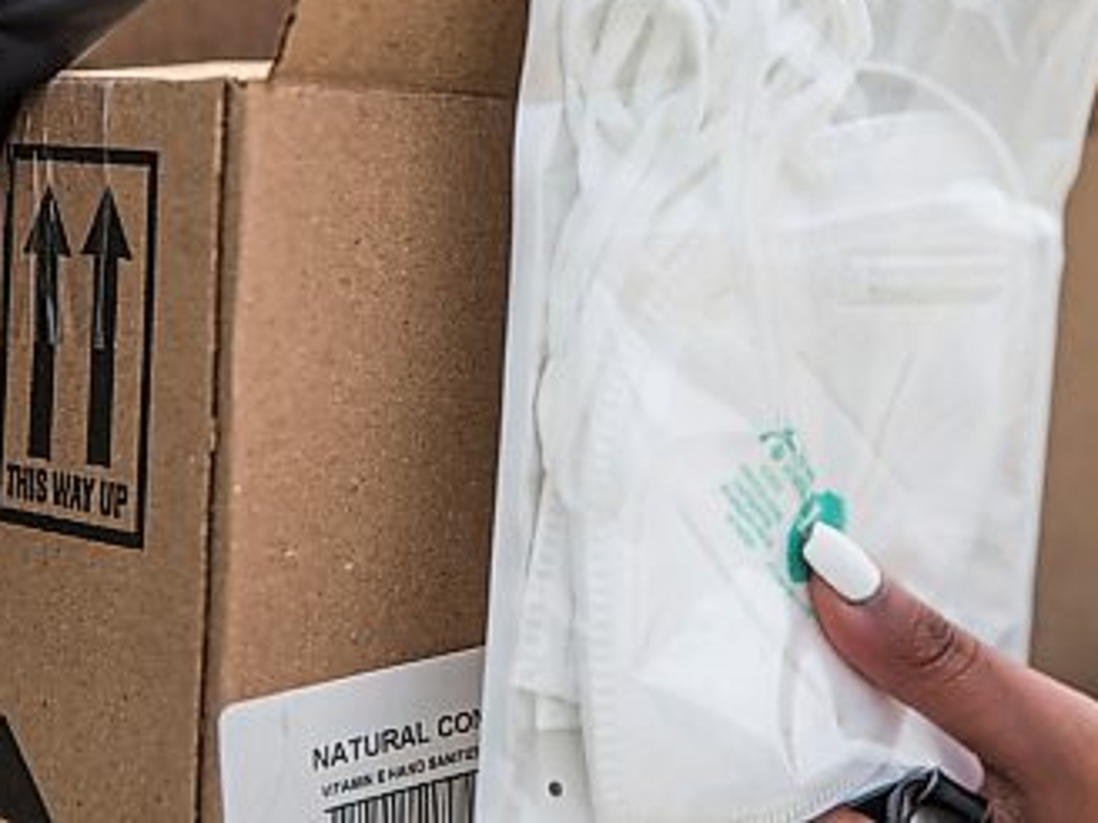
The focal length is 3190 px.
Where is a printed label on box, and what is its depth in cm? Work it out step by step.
Location: (75, 342)
Opposite edges: (71, 533), (82, 148)
Size in the image = sqrt((82 - 71)^2 + (533 - 148)^2) = 385 px
Physical size ≈ 8.6 cm
Distance from the camera = focal length * physical size / size in the image = 3190 * 8.6 / 385 = 71.3 cm
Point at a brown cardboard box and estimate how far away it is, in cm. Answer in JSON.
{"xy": [346, 342], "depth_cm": 69.8}
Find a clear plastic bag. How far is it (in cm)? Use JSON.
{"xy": [771, 276], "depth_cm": 72.5}
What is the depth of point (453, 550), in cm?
72.6
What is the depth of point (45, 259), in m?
0.725
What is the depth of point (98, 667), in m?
0.708
